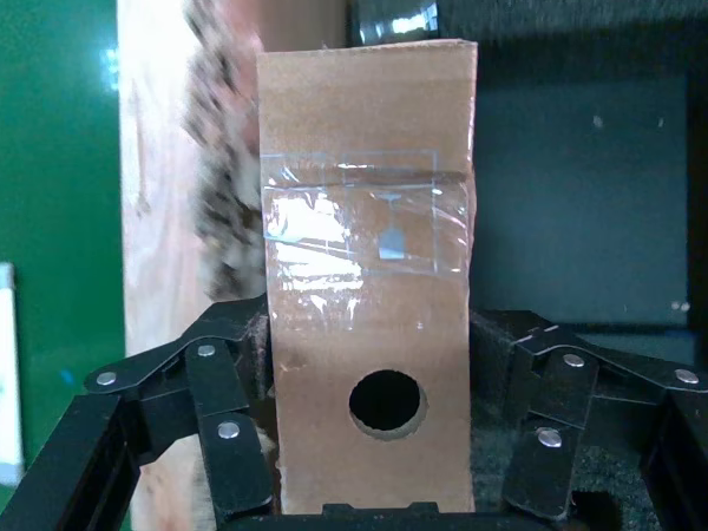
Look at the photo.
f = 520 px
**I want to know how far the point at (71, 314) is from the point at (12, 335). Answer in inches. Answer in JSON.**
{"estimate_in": 2.4}

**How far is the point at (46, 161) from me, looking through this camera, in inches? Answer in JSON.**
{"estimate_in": 15.9}

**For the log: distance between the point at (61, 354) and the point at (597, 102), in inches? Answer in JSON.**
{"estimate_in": 18.5}

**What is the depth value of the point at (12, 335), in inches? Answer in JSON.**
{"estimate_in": 16.8}

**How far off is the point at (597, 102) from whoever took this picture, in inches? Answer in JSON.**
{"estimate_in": 14.7}

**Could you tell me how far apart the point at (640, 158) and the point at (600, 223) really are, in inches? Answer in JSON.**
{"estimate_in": 2.0}

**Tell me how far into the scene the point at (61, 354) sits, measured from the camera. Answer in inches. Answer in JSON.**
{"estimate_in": 16.8}

